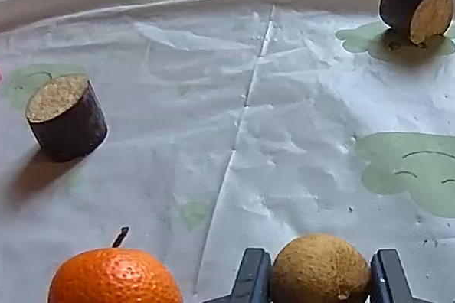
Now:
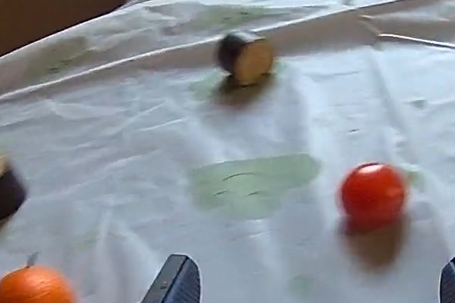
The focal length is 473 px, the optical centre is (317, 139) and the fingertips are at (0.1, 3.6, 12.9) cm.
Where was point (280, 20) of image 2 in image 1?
out of view
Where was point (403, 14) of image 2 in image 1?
out of view
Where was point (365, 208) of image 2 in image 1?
out of view
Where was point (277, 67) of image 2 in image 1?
[452, 31]
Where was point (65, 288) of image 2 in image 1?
[174, 287]
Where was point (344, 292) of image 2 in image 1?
out of view
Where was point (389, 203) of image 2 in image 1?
out of view
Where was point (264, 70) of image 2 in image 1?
[440, 30]
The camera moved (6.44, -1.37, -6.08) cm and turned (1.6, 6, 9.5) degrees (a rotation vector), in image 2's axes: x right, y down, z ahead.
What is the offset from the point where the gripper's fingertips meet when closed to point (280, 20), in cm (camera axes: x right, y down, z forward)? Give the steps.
Match in image 1: out of view, so can't triangulate
Depth ≈ 35.3 cm
Right of the camera ≈ -2.8 cm
Down from the camera ≈ -9.1 cm
Offset = (right, down, depth) − fingertips = (-2.8, -9.1, 35.3) − (0.1, 3.6, 12.9) = (-2.9, -12.7, 22.4) cm
Would closing now pinch that exact spot? no
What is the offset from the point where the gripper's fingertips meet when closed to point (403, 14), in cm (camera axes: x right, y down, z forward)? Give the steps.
Match in image 1: out of view, so can't triangulate
Depth ≈ 33.2 cm
Right of the camera ≈ 6.2 cm
Down from the camera ≈ -9.1 cm
Offset = (right, down, depth) − fingertips = (6.2, -9.1, 33.2) − (0.1, 3.6, 12.9) = (6.1, -12.7, 20.3) cm
Would closing now pinch that exact spot? no
